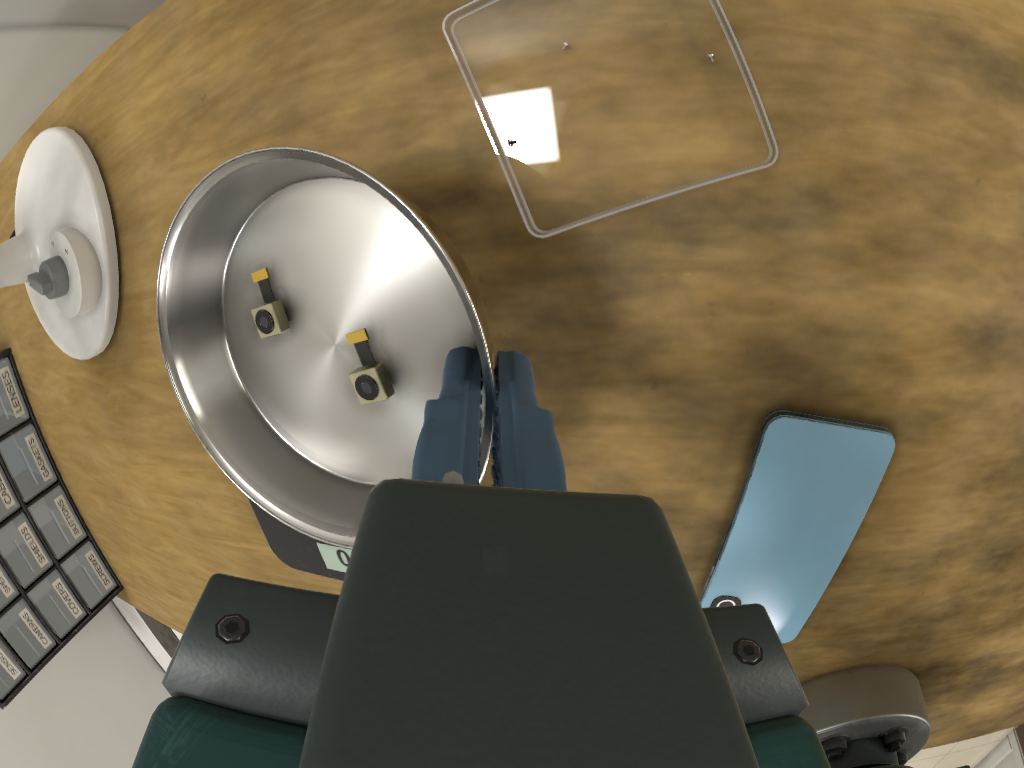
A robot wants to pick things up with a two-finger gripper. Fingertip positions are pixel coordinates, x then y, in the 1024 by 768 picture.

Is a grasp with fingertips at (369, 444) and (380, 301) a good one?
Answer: Yes

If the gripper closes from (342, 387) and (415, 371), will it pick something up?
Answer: Yes

